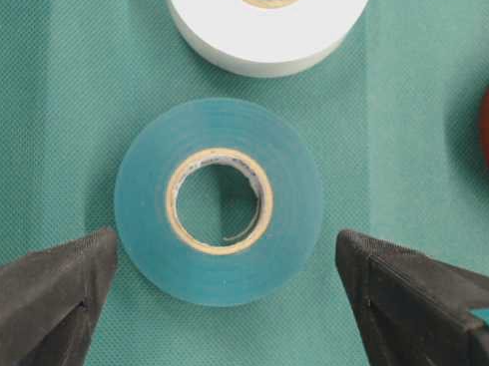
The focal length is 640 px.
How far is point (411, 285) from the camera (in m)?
0.117
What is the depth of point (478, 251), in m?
0.237
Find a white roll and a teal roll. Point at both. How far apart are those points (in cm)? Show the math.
White roll: at (268, 25), depth ≈ 22.2 cm
Teal roll: at (219, 197), depth ≈ 23.5 cm
Difference across the image ≈ 6.2 cm
Depth difference = 23.5 − 22.2 = 1.3 cm
Total distance = √(difference across the image² + depth difference²) = √(6.2² + 1.3²) = 6.3 cm
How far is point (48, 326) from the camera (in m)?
0.120
